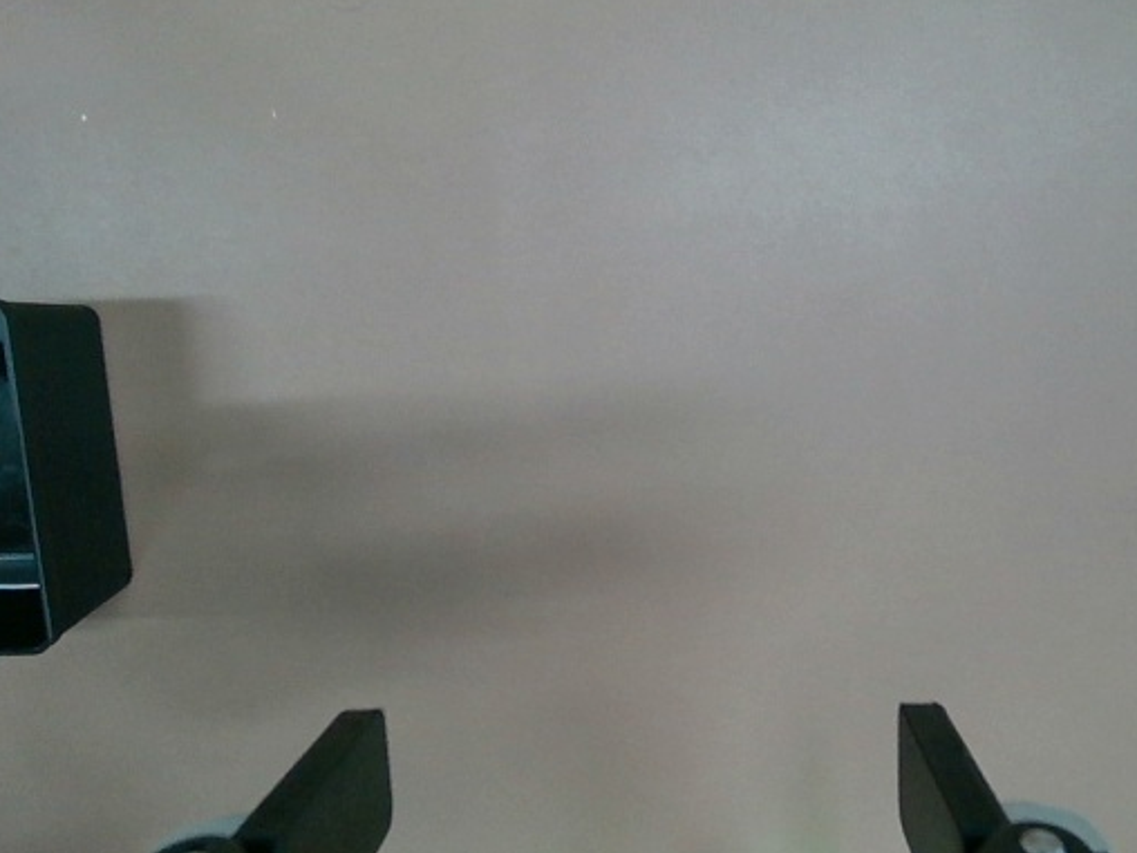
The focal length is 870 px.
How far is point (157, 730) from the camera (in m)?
0.708
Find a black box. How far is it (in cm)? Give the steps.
Location: (52, 502)
Opposite edges: (55, 305), (55, 639)
Span in pixels = 639 - 305 = 334 px
Actual span ≈ 22.9 cm
Distance from the camera = focal length · actual span / span in pixels = 870 · 22.9 / 334 = 59.6 cm
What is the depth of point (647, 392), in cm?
66.1
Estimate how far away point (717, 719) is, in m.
0.704
